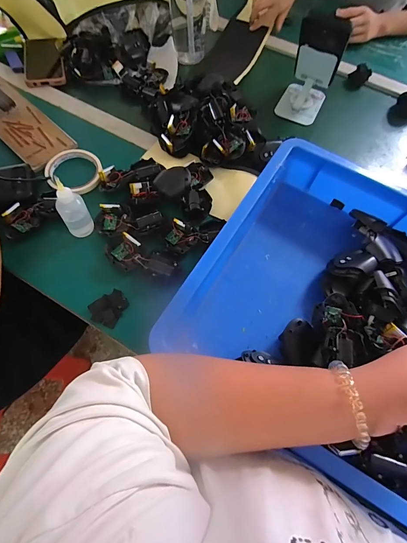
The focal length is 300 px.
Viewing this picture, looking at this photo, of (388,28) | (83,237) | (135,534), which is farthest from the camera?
(388,28)

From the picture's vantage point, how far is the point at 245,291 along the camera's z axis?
0.436 metres

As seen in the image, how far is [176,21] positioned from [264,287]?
22.46 inches

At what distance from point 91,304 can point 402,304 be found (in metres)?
0.403

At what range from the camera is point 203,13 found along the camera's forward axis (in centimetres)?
60.5

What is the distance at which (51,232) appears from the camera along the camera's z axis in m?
0.462

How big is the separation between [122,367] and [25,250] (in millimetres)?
296

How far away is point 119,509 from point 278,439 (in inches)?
5.84

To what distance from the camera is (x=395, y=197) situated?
17.13 inches

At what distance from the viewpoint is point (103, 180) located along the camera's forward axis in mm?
487

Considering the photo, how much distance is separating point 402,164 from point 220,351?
504mm

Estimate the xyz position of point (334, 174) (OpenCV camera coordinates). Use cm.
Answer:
(19.6, -14.7, 46.0)

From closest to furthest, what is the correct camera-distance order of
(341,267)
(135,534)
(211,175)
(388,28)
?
1. (135,534)
2. (341,267)
3. (211,175)
4. (388,28)

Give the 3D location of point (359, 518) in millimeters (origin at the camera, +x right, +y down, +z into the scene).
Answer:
(123, 195, 254)

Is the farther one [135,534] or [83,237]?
[83,237]

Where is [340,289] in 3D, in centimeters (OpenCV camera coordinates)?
(18.3, 2.3, 41.6)

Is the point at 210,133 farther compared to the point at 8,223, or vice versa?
the point at 210,133

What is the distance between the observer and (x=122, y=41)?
2.039 feet

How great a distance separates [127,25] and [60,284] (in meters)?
0.603

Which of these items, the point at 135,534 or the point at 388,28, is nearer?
the point at 135,534

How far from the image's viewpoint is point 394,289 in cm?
39.0

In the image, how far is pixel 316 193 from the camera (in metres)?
0.499

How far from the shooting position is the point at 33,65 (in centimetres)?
68.1
